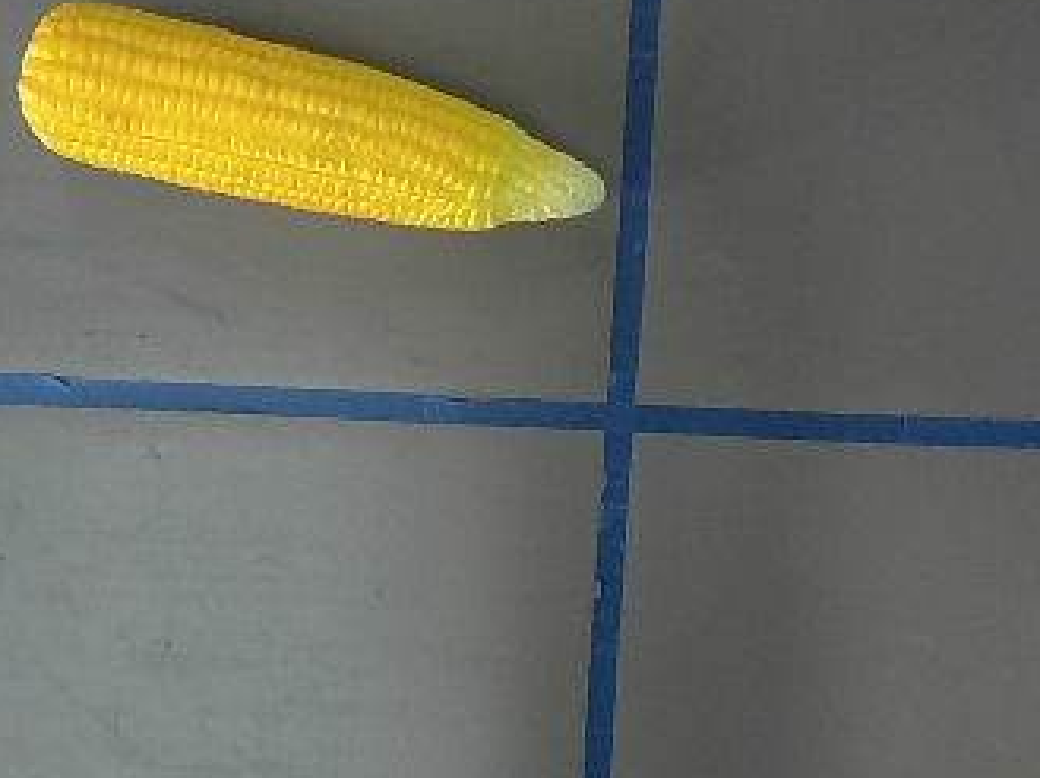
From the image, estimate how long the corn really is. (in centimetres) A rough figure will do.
18 centimeters
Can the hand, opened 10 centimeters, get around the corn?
yes
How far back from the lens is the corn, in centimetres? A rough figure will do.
44 centimeters
